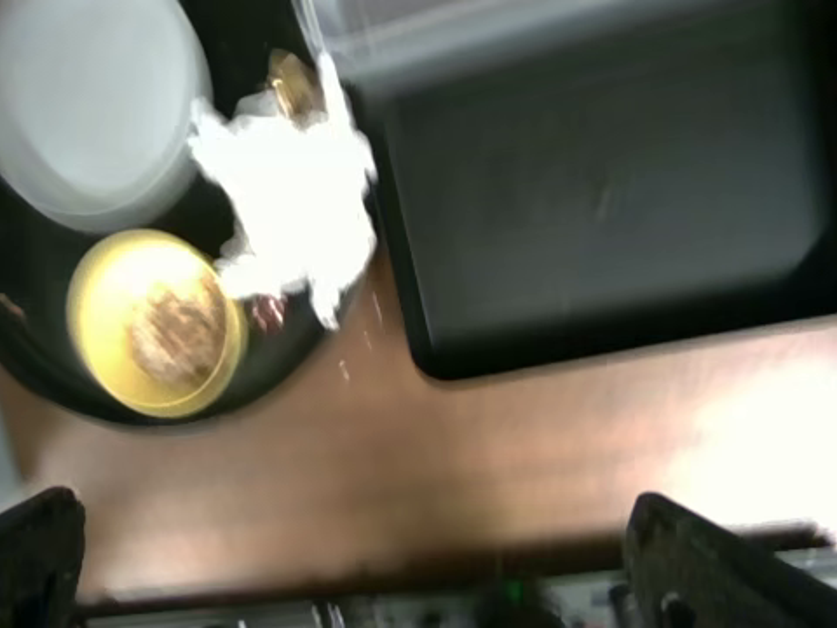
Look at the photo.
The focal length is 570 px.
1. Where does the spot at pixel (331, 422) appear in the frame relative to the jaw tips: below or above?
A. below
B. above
B
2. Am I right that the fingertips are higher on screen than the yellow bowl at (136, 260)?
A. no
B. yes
A
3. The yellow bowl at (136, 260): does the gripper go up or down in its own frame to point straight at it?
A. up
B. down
B
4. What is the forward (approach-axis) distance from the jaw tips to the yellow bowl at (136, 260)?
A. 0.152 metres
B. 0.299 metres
B
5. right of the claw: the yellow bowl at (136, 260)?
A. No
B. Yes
A
